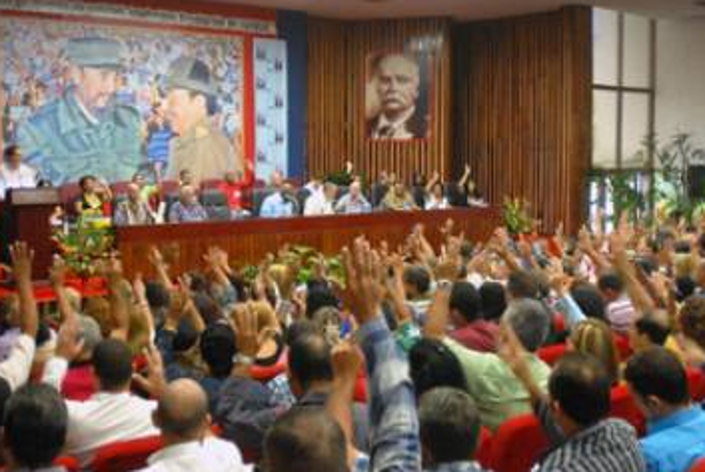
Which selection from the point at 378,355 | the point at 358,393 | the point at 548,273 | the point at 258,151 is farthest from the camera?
the point at 258,151

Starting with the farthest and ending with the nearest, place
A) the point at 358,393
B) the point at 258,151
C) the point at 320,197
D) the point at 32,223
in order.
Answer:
the point at 258,151, the point at 320,197, the point at 32,223, the point at 358,393

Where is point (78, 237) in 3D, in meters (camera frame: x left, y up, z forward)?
(2.57, -0.01, 8.73)

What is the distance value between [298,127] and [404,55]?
2.15 metres

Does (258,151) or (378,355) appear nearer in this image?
(378,355)

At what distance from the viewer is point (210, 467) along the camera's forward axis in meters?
2.77

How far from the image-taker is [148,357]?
3257 mm

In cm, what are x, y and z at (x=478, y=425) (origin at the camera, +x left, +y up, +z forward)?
(-31, -47, 227)

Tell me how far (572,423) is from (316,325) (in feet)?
4.86

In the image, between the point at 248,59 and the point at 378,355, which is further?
the point at 248,59

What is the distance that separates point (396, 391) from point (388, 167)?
13278 millimetres

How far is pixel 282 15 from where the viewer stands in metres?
14.0

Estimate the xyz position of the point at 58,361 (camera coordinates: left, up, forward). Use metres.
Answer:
(1.12, -0.48, 3.55)

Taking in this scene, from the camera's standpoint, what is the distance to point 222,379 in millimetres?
3917

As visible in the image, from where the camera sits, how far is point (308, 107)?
580 inches

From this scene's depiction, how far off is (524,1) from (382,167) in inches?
144

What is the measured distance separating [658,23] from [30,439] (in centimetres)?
1564

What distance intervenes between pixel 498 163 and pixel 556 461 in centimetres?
1291

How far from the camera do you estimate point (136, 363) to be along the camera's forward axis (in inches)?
190

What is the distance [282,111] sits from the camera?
1417 cm

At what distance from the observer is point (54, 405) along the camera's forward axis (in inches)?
93.4

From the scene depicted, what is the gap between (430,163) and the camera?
14998 millimetres
